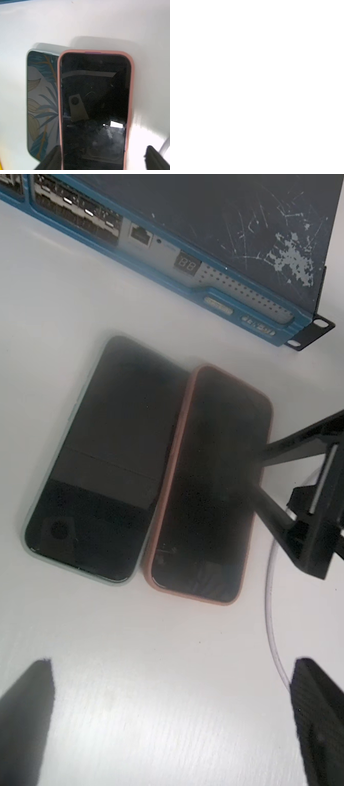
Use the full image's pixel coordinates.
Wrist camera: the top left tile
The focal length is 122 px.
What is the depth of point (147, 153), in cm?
9.2
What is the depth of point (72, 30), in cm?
13.4
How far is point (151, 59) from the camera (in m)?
0.107
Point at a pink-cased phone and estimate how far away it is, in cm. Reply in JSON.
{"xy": [95, 97], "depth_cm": 11.8}
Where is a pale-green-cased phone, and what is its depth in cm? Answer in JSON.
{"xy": [41, 97], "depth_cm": 15.6}
